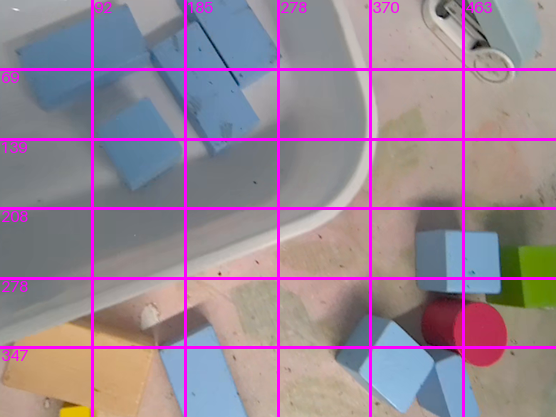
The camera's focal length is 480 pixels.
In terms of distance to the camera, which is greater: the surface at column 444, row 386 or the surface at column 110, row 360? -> The surface at column 444, row 386
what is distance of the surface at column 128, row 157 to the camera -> 21.8 centimetres
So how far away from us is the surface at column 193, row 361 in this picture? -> 23.4 centimetres
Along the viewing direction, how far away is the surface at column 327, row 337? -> 26.6 centimetres
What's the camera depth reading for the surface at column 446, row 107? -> 29.5 centimetres
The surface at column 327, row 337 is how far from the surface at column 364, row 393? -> 3.4 centimetres
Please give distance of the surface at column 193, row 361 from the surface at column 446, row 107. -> 19.8 centimetres
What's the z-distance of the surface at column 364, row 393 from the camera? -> 26.9 centimetres
